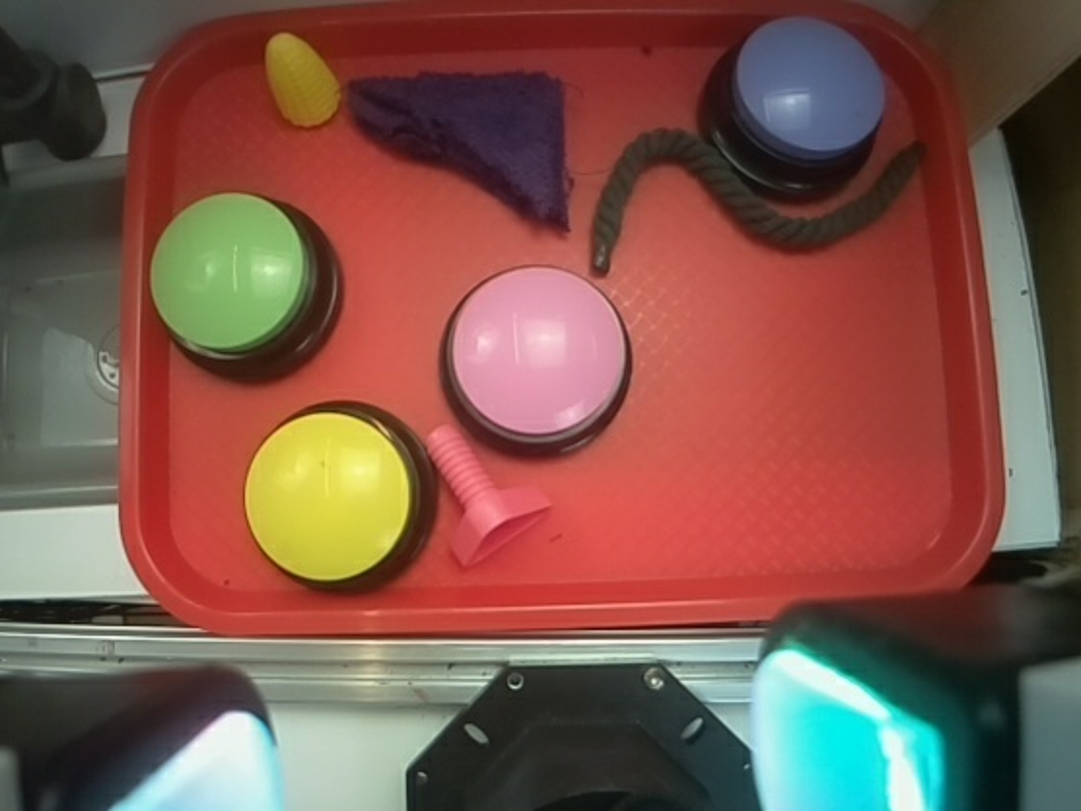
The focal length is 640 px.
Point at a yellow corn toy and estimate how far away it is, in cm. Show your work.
Pixel: (300, 80)
Edges: (270, 92), (329, 66)
Size in the image = sqrt((329 - 270)**2 + (92 - 66)**2) = 64 px
True size ~ 3.0 cm
Depth = focal length * true size / size in the image = 640 * 3.0 / 64 = 30.0 cm
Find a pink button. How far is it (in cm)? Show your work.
Pixel: (539, 358)
Edges: (444, 359), (630, 359)
Size in the image = 630 - 444 = 186 px
True size ~ 8.1 cm
Depth = focal length * true size / size in the image = 640 * 8.1 / 186 = 27.9 cm
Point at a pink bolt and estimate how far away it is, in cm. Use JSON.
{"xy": [481, 502], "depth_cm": 26.0}
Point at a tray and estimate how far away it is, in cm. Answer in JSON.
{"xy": [790, 489], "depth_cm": 30.0}
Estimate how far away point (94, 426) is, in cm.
29.6
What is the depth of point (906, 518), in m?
0.302
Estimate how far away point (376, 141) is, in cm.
31.1
